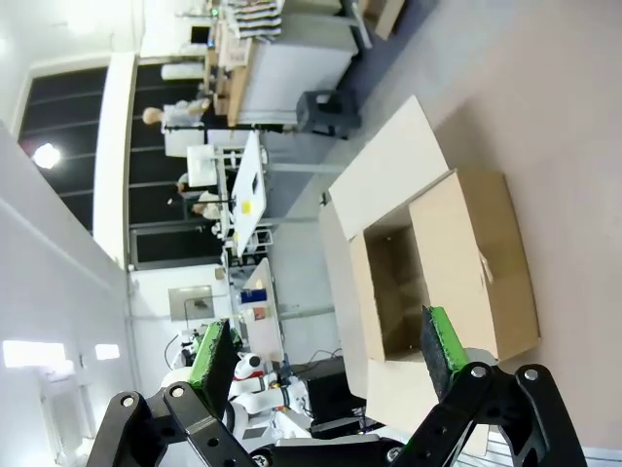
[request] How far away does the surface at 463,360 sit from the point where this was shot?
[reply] 112 mm
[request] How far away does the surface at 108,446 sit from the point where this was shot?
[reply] 77 mm
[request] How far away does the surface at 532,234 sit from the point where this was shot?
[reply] 424 mm
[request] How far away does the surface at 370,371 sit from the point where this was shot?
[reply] 664 mm
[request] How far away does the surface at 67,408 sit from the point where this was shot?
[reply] 2146 mm
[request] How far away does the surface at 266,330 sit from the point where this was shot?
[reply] 2017 mm
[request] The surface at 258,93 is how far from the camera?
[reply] 2526 mm
